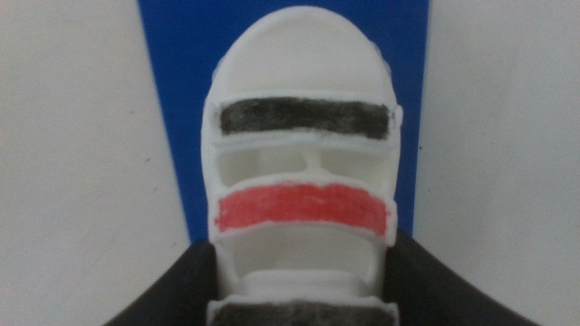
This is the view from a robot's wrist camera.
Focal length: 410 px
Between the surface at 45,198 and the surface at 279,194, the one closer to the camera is the surface at 279,194.
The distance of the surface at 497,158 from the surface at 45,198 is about 17.3 centimeters.
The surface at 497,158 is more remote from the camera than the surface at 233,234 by 7.0 centimeters.
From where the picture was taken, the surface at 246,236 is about 8.9 centimeters away.
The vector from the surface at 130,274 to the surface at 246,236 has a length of 10.8 centimeters.
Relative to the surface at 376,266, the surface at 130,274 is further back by 7.9 centimeters.
